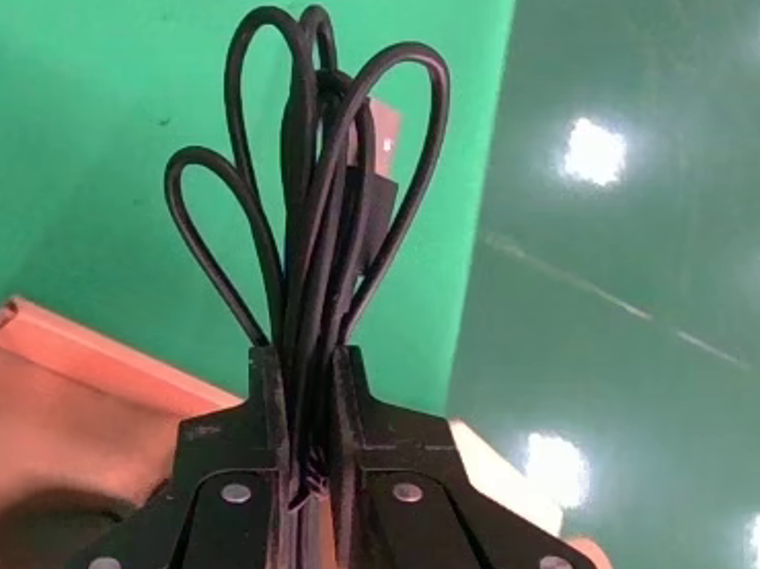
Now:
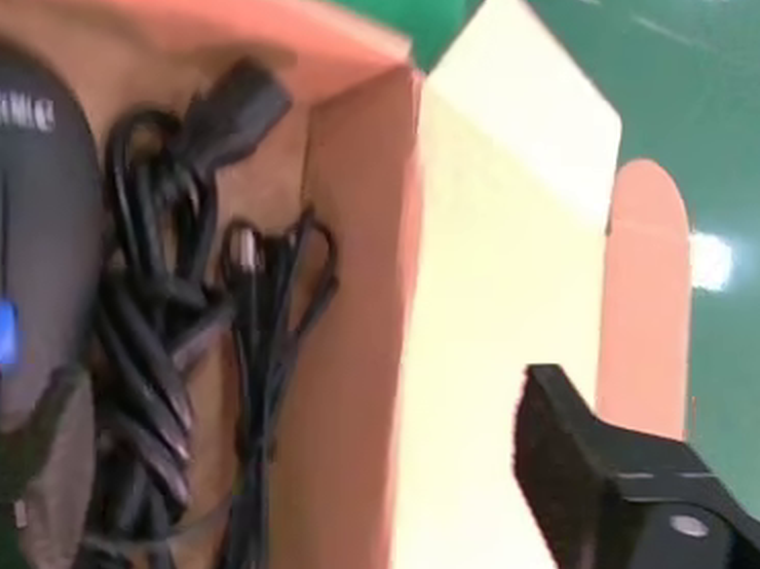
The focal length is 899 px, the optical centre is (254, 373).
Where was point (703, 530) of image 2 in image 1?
on the gripper
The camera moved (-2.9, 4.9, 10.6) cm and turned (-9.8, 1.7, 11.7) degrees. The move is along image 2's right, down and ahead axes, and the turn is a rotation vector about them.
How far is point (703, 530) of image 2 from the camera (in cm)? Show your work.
Match in image 1: it moves with the camera, so can't triangulate
Depth ≈ 10.9 cm
